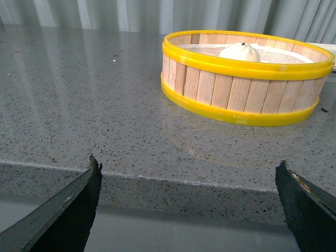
up/down move to align with the white pleated bun at (240, 51) (tool frame): Up: 2.1 centimetres.
forward distance from the jaw tips along the gripper's pointing direction to the white pleated bun at (240, 51): 20.7 centimetres.
left/right shift for the white pleated bun at (240, 51): Right: 8.6 centimetres.
